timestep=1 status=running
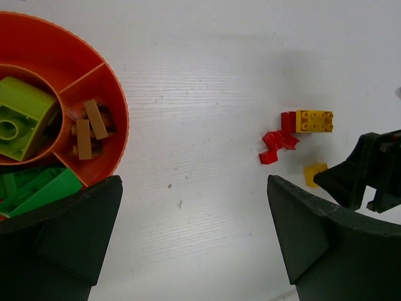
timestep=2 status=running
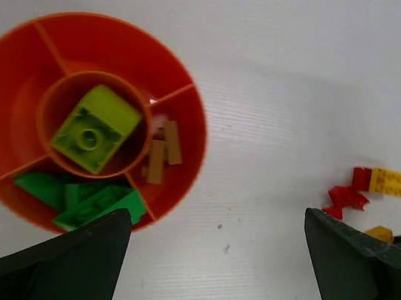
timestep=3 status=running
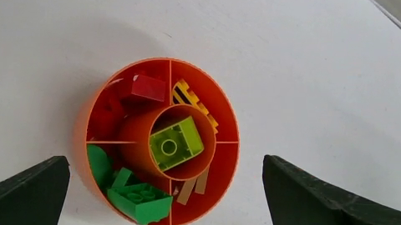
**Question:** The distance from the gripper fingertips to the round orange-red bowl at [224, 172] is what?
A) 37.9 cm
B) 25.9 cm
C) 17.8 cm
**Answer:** C) 17.8 cm

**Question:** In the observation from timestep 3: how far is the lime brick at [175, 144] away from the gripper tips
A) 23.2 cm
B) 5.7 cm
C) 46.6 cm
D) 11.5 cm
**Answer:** D) 11.5 cm

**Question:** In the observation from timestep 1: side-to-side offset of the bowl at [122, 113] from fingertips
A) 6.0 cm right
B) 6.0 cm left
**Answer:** B) 6.0 cm left

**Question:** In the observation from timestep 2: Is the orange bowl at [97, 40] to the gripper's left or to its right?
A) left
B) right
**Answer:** A) left

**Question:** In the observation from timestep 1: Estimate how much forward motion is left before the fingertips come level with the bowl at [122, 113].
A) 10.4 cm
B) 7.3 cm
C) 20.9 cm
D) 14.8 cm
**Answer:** B) 7.3 cm

